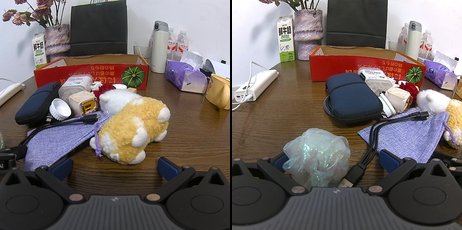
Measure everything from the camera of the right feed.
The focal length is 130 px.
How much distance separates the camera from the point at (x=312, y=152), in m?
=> It's about 0.093 m away.
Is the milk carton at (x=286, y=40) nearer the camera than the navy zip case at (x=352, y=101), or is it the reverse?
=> The navy zip case sits closer.
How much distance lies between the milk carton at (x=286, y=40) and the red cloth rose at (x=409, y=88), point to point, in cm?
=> I'd say 53.4 cm.
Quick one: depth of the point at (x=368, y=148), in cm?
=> The camera is 16.6 cm from the point at (x=368, y=148).
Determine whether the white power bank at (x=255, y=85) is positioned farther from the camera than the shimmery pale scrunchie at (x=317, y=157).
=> Yes.
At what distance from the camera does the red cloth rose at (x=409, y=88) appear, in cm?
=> Roughly 25.8 cm.
